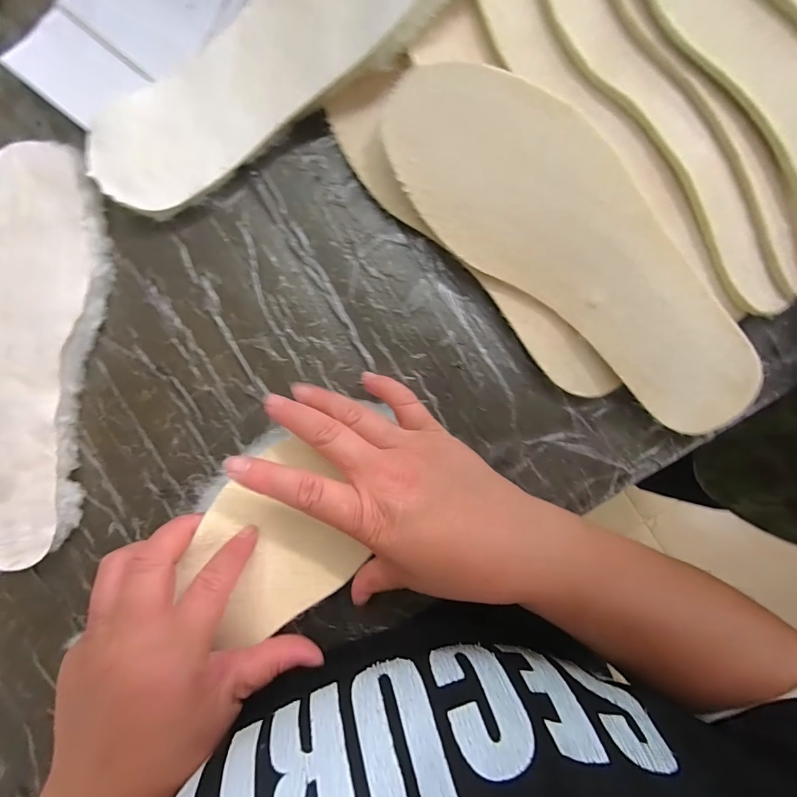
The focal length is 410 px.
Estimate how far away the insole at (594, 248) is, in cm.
23.8
